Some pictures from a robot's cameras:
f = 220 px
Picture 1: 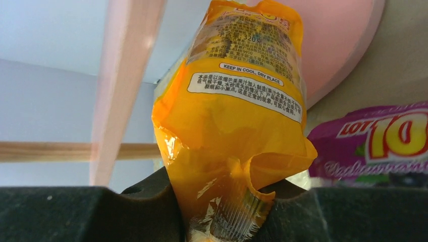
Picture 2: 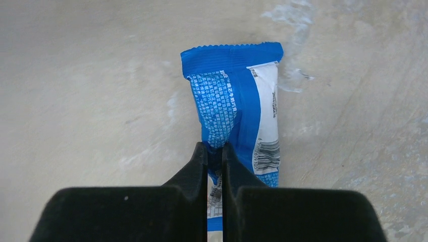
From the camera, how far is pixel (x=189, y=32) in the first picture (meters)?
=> 0.520 metres
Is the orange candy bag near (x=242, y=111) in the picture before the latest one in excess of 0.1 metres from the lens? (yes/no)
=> no
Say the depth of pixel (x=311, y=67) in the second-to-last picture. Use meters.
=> 0.203 metres
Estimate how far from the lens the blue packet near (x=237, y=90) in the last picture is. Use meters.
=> 0.121 metres
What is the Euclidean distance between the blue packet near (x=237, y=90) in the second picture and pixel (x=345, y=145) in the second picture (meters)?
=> 0.103 metres
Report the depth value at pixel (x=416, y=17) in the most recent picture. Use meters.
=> 0.139 metres
